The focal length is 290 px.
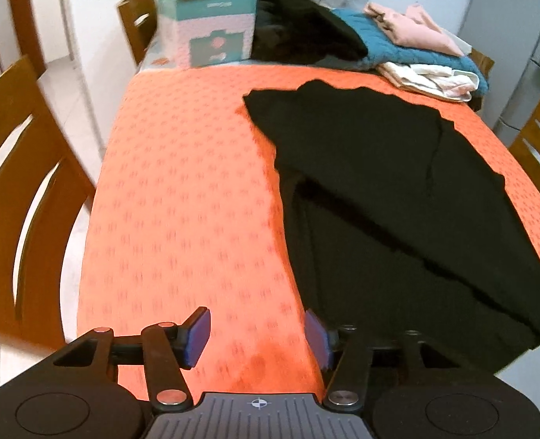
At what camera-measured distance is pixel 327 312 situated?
22.8cm

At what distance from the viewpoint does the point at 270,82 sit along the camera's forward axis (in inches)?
18.93

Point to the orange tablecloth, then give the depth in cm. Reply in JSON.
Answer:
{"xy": [185, 189], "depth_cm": 30.1}

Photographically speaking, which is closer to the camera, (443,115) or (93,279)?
(93,279)

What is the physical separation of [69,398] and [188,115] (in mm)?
398

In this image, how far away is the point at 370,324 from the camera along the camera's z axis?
0.223m

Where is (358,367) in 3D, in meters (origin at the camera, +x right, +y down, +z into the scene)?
(0.025, 0.041, 0.073)

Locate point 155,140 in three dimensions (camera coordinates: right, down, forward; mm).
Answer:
(-145, -103, 348)

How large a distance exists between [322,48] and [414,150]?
0.292 m

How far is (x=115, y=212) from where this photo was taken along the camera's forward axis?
0.272 metres

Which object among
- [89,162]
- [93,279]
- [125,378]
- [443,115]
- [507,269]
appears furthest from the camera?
[89,162]

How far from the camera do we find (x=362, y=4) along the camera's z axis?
0.732 m

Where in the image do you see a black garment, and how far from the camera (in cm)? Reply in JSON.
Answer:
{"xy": [400, 189], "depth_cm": 31.7}

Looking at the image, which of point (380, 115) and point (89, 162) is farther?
point (89, 162)

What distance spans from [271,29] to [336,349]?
0.570 metres

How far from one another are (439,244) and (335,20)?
1.584ft

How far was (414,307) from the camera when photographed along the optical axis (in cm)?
23.4

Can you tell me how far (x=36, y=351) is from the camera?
272 mm

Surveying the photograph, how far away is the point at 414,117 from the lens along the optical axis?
459mm
